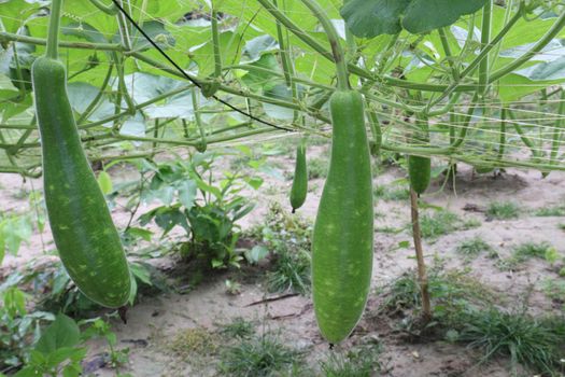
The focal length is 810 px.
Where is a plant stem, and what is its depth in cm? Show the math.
Pixel: (420, 259)
Endpoints: (411, 189), (427, 321)
Span in pixels = √((427 − 411)² + (321 − 189)²) = 133 px
Real span ≈ 39.0 cm
Depth = focal length × real span / span in pixels = 810 × 39.0 / 133 = 237.5 cm
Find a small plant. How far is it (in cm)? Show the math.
Pixel: (200, 207)
Endpoints: (166, 164), (241, 259)
Span in pixels = √((241 − 166)² + (259 − 164)²) = 121 px
Real span ≈ 45.0 cm
Depth = focal length × real span / span in pixels = 810 × 45.0 / 121 = 301.2 cm
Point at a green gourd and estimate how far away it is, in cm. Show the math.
Pixel: (76, 196)
Endpoints: (38, 58), (107, 306)
Span in pixels = √((107 − 38)² + (306 − 58)²) = 257 px
Real span ≈ 36.9 cm
Depth = focal length × real span / span in pixels = 810 × 36.9 / 257 = 116.3 cm
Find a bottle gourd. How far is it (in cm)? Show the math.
Pixel: (344, 223)
Endpoints: (336, 341), (351, 92)
Span in pixels = √((351 − 336)² + (341 − 92)²) = 249 px
Real span ≈ 37.0 cm
Depth = focal length × real span / span in pixels = 810 × 37.0 / 249 = 120.4 cm
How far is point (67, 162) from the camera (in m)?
1.166
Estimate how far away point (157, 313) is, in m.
2.716
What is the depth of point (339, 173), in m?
1.200
